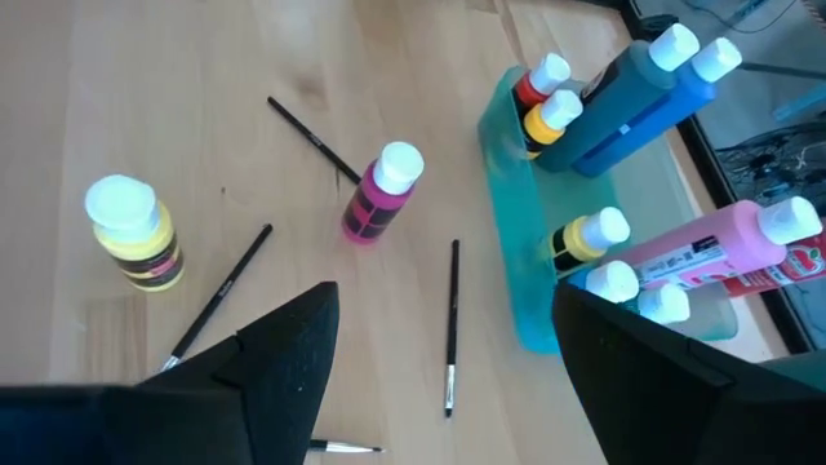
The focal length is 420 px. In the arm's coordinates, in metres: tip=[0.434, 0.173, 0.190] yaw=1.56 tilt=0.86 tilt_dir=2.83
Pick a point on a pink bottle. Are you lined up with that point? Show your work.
Pink bottle: pixel (732, 240)
Spot straight below the gripper: (328, 378)
Offset right in the picture ~ 0.256 m
Offset up in the picture ~ 0.089 m
Picture right, in the arm's axes = (cos(yaw), sin(yaw)) = (cos(1.56), sin(1.56)) = (0.011, 1.000)
Picture up, in the arm's axes = (-sin(yaw), cos(yaw)) = (-1.000, 0.011)
Move = offset right * picture right + offset up * picture up = 0.256 * (0.011, 1.000) + 0.089 * (-1.000, 0.011) = (-0.086, 0.257) m
Target = tip + move = (0.434, 0.173) + (-0.086, 0.257) = (0.348, 0.430) m
Length of the move = sqrt((-0.086)**2 + 0.257**2) = 0.271 m
Lined up (within 0.02 m)? 0.271 >= 0.02, so no
